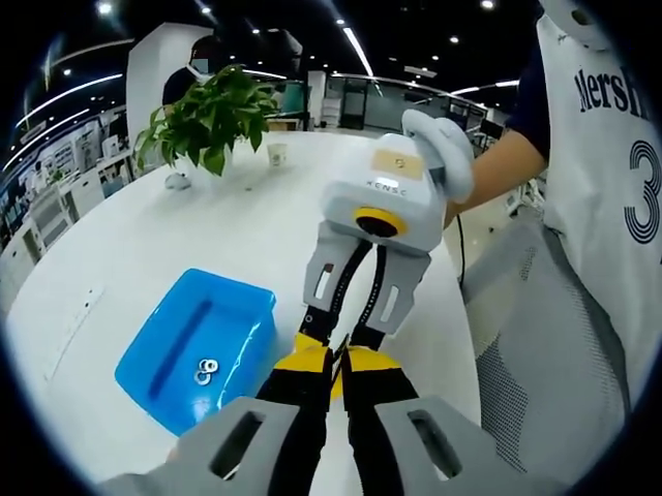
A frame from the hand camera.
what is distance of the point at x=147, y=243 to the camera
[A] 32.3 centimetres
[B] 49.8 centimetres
A
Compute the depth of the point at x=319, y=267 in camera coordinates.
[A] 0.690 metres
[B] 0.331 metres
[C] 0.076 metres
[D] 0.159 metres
D
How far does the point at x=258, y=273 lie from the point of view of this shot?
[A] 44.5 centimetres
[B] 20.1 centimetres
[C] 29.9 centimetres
C
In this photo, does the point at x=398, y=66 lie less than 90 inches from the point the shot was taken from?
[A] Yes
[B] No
B
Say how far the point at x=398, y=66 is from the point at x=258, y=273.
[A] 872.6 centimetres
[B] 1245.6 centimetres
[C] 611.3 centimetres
C
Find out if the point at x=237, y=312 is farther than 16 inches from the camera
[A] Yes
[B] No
B
